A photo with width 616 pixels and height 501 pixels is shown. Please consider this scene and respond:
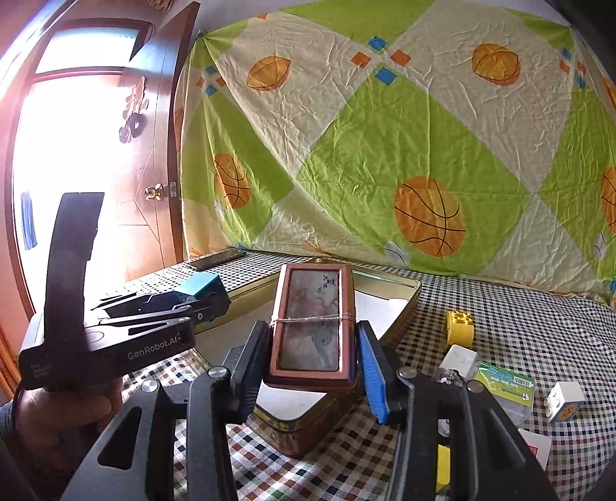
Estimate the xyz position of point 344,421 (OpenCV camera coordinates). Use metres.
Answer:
(0.028, 0.130, 0.166)

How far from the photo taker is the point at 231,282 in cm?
46.0

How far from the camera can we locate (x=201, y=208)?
27.93 inches

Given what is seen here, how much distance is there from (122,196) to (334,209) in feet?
3.648

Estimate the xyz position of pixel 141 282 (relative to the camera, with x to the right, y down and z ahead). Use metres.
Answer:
(-0.397, 0.039, 0.449)

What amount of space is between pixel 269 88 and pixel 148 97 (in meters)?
0.680

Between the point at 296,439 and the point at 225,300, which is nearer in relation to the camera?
the point at 296,439

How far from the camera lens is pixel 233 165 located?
1.953 feet

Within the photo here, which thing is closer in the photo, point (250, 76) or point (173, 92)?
point (250, 76)

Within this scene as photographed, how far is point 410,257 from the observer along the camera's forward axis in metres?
0.483

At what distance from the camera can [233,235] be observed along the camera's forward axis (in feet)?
2.216

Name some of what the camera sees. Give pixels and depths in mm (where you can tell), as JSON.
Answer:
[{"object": "copper-framed box", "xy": [312, 328], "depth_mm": 111}, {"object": "white cube", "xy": [566, 401]}]

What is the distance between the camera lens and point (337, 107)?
1.414ft

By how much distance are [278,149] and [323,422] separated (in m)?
0.560

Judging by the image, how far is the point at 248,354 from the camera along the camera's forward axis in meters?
0.089

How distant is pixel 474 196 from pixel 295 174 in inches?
15.93

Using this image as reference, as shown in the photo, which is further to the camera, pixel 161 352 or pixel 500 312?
pixel 500 312

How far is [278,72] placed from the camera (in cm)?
45.3
